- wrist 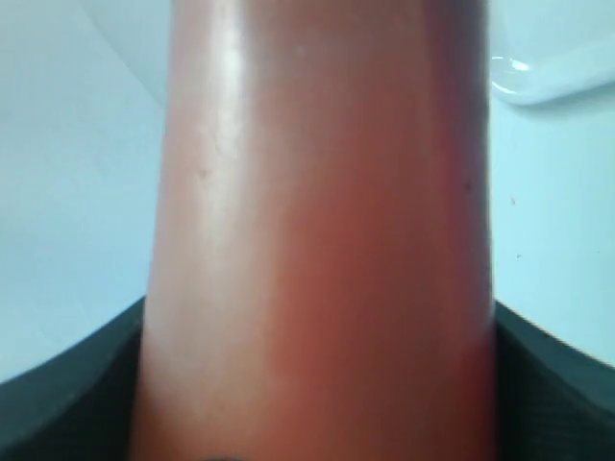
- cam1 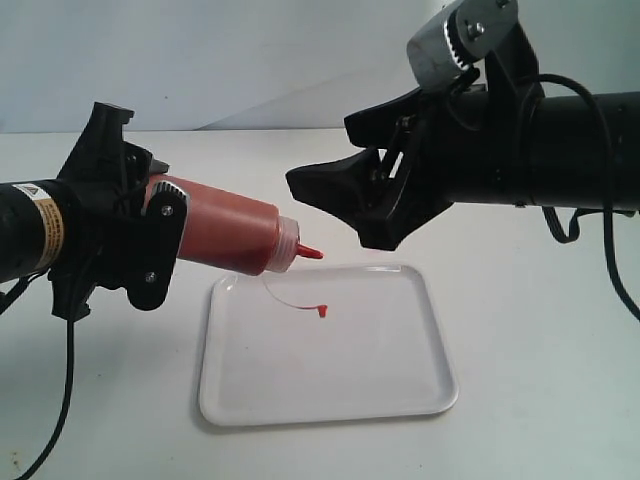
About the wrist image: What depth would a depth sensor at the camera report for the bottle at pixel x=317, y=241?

7.4 cm.

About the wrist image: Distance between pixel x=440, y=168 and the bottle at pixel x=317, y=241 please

2.6 cm.

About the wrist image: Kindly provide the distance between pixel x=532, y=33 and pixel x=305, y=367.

21.7 cm.

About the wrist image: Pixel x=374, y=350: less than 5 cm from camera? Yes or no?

No.

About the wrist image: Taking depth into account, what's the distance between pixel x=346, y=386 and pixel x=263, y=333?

1.5 cm.

